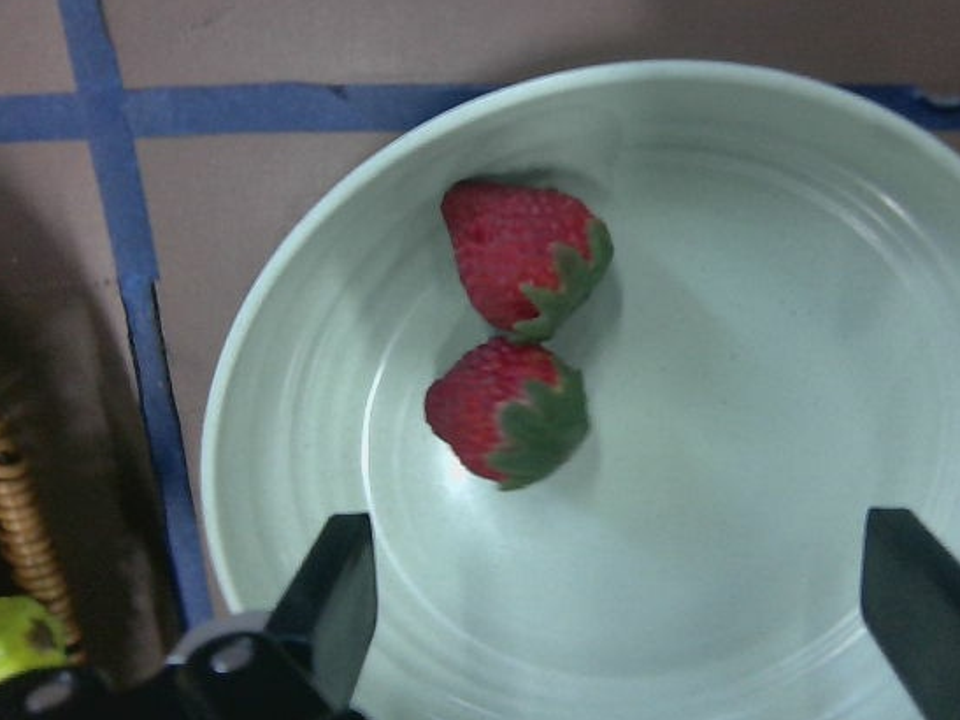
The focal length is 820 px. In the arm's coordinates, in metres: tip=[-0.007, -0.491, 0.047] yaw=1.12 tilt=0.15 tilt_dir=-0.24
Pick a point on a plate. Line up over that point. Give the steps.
Plate: at (822, 332)
Spot straight below the gripper: (602, 427)
Gap right in the image: about 0.050 m
Gap up in the image: about 0.024 m
Image right, in the arm's axes = (cos(yaw), sin(yaw)) = (cos(1.12), sin(1.12)) = (0.436, 0.900)
Image up, in the arm's axes = (-sin(yaw), cos(yaw)) = (-0.900, 0.436)
Move = gap right * image right + gap up * image up = 0.050 * (0.436, 0.900) + 0.024 * (-0.900, 0.436) = (0.000, 0.055) m
Goal = tip + move = (-0.007, -0.491) + (0.000, 0.055) = (-0.007, -0.436) m
Length of the move = sqrt(0.000^2 + 0.055^2) = 0.055 m
Lined up before the move (within 0.02 m)? 0.055 >= 0.02, so no
